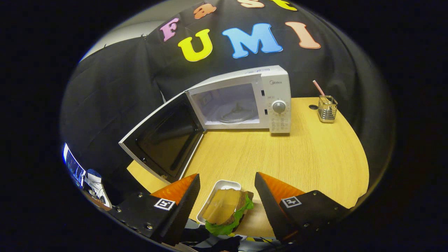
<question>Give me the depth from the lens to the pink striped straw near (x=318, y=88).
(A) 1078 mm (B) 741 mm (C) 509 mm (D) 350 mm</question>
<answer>(D)</answer>
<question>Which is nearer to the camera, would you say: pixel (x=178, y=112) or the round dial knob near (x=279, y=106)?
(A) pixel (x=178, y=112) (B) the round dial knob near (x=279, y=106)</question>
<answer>(B)</answer>
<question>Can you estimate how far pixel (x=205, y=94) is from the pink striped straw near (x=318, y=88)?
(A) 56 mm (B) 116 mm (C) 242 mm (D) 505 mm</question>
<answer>(D)</answer>
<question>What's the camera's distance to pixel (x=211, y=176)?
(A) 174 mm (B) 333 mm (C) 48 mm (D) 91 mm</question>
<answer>(B)</answer>
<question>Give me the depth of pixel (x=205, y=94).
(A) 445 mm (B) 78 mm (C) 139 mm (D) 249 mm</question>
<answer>(A)</answer>
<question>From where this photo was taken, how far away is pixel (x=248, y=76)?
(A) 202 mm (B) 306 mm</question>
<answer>(B)</answer>
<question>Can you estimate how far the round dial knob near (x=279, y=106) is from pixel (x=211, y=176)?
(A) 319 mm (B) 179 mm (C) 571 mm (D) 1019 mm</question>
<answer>(A)</answer>
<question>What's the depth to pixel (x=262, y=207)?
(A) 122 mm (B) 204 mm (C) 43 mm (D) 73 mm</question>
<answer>(B)</answer>
